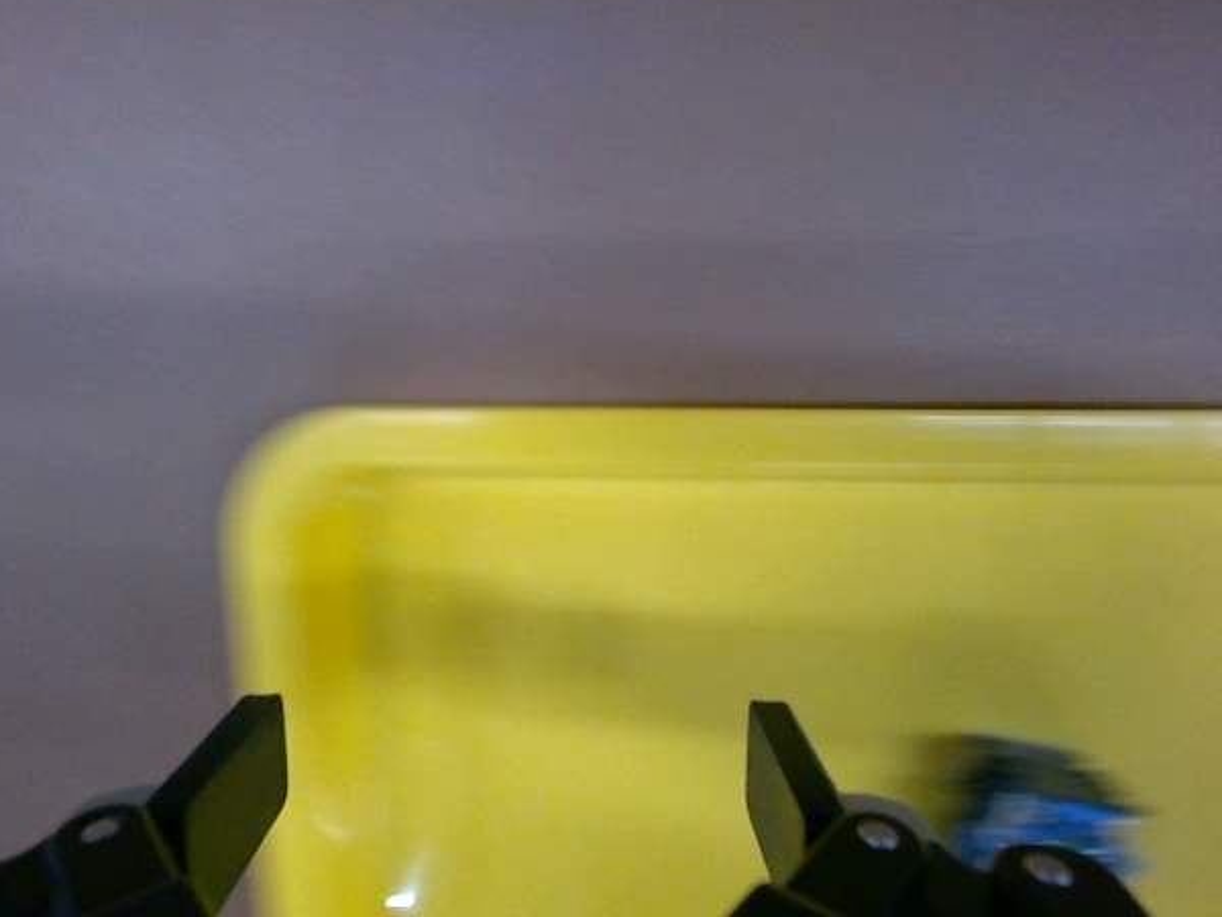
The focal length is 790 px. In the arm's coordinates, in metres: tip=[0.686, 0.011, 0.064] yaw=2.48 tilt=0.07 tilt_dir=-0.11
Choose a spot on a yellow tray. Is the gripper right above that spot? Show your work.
Yellow tray: pixel (518, 620)
Where the gripper would land: (548, 608)
Gap right in the picture ≈ -0.009 m
Gap up in the picture ≈ -0.003 m
Picture right, in the arm's axes = (cos(yaw), sin(yaw)) = (cos(2.48), sin(2.48)) = (-0.789, 0.614)
Picture up, in the arm's axes = (-sin(yaw), cos(yaw)) = (-0.614, -0.789)
Move = gap right * picture right + gap up * picture up = -0.009 * (-0.789, 0.614) + (-0.003) * (-0.614, -0.789) = (0.009, -0.003) m
Target = tip + move = (0.686, 0.011) + (0.009, -0.003) = (0.695, 0.008) m
Length of the move = sqrt(0.009^2 + (-0.003)^2) = 0.009 m
Lined up (within 0.02 m)? 0.009 < 0.02, so yes
